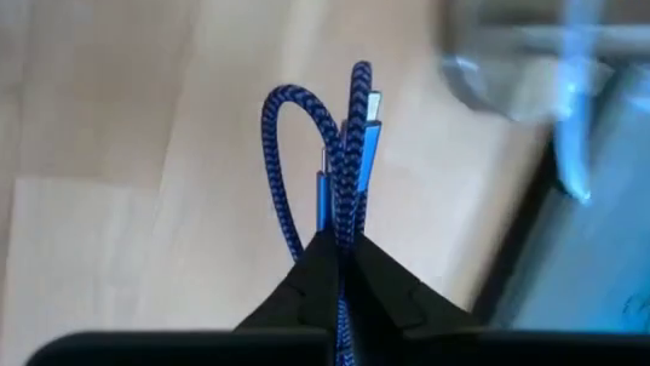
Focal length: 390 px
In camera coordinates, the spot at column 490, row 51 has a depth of 6.7 in.
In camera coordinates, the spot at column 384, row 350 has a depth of 2.7 in.
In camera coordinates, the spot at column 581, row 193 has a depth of 8.5 in.
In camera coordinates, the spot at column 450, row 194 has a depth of 8.5 in.
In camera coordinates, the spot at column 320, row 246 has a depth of 3.7 in.
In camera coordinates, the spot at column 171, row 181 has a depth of 6.0 in.
